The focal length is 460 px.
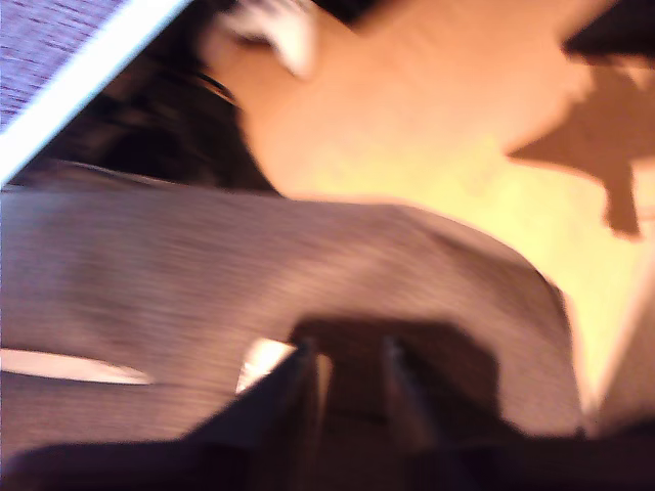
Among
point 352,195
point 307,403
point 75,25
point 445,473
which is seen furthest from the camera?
point 352,195

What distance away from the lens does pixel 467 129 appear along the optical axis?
1.666 ft

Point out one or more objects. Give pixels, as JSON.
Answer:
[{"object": "backpack fabric", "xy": [308, 277]}]

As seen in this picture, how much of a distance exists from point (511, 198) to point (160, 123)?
0.43 m

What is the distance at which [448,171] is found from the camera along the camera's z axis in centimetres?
48.6

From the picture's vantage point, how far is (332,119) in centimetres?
56.2

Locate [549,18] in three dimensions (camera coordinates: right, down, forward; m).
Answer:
(0.260, -0.282, 0.564)

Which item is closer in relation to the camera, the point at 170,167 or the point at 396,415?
the point at 396,415

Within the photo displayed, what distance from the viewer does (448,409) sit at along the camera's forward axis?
88mm

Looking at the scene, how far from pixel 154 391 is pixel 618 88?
522 mm

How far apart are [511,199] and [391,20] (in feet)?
1.07

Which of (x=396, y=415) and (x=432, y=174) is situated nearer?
(x=396, y=415)

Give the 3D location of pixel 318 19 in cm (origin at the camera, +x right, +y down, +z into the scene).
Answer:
(-2.2, -31.6, 63.5)

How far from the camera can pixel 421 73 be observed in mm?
567

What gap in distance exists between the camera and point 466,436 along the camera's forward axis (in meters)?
0.08

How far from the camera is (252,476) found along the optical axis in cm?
7.4

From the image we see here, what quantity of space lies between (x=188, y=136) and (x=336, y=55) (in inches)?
8.70

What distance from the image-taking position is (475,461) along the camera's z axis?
0.212 ft
